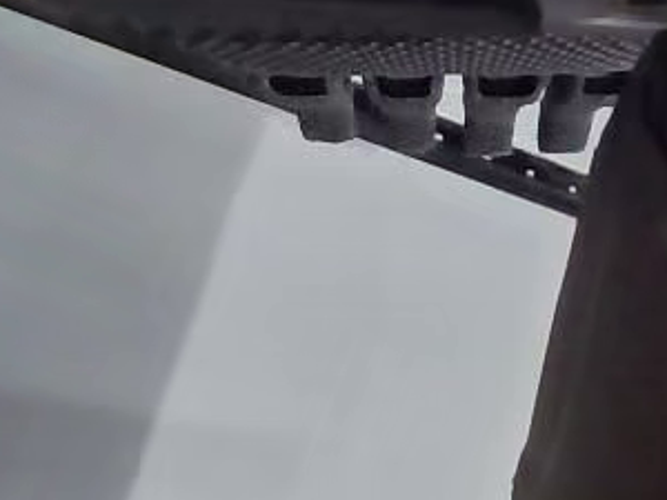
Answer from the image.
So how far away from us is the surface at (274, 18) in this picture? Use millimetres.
62mm

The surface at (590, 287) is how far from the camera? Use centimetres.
6.1cm

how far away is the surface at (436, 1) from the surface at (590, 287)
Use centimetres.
3.0cm

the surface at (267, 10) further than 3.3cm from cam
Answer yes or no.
Yes

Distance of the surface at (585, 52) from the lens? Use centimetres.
7.0cm

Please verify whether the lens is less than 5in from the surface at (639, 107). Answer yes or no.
Yes

